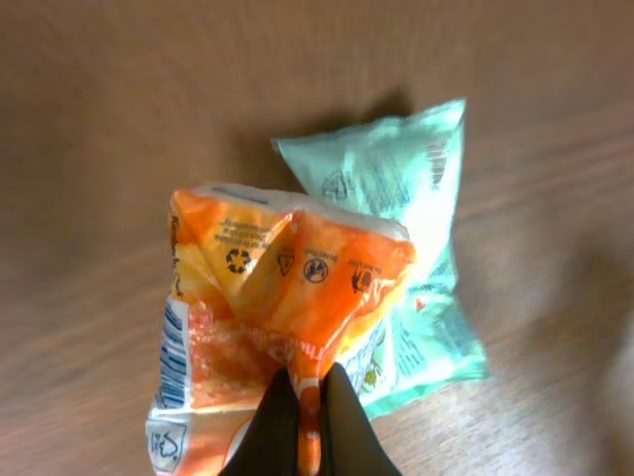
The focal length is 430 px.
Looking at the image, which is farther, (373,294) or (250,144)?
(250,144)

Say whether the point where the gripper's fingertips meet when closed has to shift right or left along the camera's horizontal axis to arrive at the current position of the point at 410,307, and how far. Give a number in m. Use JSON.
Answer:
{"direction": "right", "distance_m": 0.044}

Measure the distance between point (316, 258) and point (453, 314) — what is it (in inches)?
5.39

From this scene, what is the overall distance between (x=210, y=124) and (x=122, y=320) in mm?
96

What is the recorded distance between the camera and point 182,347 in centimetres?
9.5

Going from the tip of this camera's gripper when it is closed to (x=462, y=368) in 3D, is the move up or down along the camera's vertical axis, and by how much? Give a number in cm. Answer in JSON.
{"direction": "down", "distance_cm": 2.7}

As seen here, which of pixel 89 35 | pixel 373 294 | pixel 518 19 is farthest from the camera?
pixel 518 19

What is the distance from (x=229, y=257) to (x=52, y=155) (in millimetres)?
132

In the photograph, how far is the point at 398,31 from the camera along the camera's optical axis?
21.9 centimetres

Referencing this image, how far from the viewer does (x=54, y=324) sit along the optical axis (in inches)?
7.14

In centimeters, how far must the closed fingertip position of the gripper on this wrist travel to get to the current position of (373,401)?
10.3

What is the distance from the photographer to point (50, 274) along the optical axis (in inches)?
7.06

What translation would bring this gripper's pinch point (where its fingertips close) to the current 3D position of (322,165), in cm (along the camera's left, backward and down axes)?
(-0.4, -9.4, -6.6)

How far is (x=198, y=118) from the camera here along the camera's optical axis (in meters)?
0.193

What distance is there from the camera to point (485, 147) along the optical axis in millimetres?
240

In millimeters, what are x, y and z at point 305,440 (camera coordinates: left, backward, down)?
(2, -69, 33)

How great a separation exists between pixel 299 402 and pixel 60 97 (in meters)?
0.168

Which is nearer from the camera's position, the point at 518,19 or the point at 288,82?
the point at 288,82

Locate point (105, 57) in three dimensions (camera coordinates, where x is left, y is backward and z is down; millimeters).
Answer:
(90, -180, -76)

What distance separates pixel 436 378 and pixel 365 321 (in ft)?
0.407

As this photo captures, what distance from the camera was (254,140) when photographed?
20.1 cm

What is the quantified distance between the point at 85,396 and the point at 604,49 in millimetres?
342

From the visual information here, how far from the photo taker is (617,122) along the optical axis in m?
0.268

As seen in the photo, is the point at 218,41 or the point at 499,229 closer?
the point at 218,41

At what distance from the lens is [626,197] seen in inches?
10.85

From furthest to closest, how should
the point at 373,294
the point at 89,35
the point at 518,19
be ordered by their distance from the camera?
1. the point at 518,19
2. the point at 89,35
3. the point at 373,294

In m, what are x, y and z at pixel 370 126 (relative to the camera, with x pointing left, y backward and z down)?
(-0.026, -0.209, -0.054)
